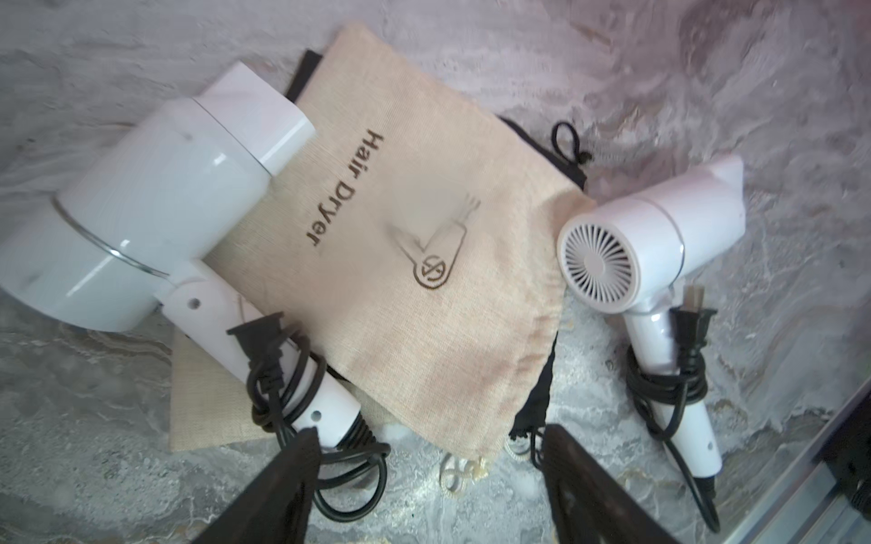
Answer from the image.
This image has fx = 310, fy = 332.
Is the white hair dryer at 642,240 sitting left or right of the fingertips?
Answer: right
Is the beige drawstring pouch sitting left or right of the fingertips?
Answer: left
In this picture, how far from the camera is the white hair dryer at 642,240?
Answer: 19 cm
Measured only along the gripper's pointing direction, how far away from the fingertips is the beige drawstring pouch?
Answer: 15 cm
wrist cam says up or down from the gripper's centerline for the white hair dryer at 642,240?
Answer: up
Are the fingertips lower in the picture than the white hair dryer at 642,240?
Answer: yes
